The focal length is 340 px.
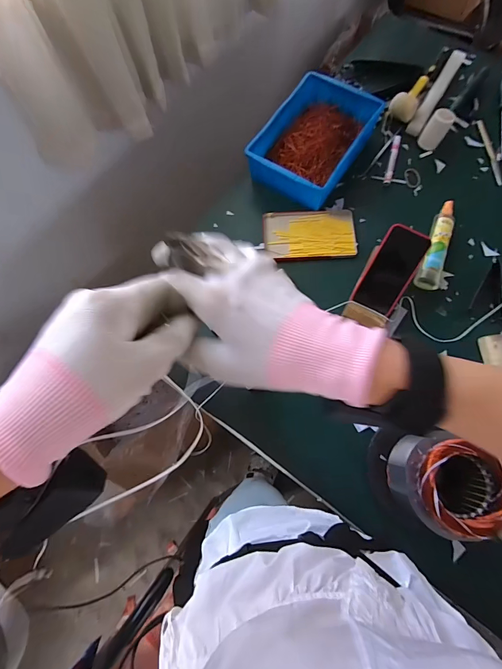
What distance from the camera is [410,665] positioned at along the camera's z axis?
205 mm

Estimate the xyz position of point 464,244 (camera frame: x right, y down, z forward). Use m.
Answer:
(0.457, -0.194, 0.721)

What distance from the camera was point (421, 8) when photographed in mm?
1272

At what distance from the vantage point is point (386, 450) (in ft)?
1.95

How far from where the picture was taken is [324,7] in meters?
1.22

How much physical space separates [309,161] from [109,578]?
4.709 feet

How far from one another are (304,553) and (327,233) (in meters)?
0.60

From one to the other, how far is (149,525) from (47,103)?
1249mm

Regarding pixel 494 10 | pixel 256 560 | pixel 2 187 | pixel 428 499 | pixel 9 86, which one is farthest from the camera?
pixel 494 10

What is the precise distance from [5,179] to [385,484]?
3.141ft

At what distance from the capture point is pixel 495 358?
0.64 m

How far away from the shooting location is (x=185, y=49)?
819 mm

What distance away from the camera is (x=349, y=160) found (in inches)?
28.17

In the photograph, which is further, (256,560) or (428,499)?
(428,499)

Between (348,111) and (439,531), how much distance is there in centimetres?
83.9

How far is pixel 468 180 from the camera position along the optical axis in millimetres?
762

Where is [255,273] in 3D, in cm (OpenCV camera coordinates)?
(0.3, -4.1, 22.8)

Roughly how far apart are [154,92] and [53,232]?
0.42 m

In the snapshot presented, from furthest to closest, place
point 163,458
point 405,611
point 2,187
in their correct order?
point 163,458 > point 2,187 > point 405,611

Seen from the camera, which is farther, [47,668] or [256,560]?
[47,668]

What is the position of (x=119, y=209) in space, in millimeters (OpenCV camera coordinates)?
(-383, -363, 979)

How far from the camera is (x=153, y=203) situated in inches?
40.35

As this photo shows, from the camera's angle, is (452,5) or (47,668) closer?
(47,668)
